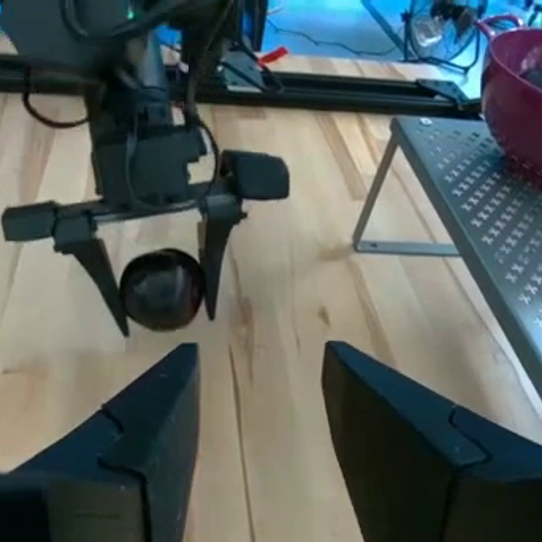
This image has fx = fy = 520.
Which vertical rule-of-thirds line is the dark ball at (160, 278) nearer to: right or left?
Answer: left
If the image were rotated 180 degrees, which side would the dark ball be on, right or left?
Answer: right
